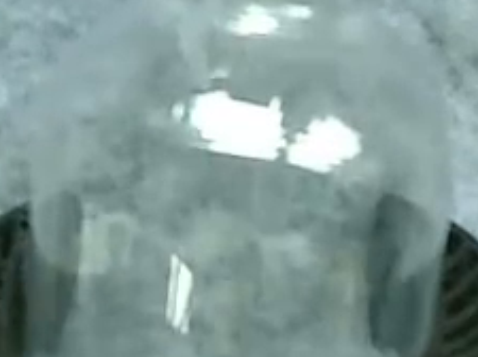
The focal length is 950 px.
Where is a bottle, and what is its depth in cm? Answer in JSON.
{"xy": [241, 183], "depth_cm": 10.8}
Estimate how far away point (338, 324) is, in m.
0.11
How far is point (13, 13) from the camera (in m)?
0.12
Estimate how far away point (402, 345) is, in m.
0.10
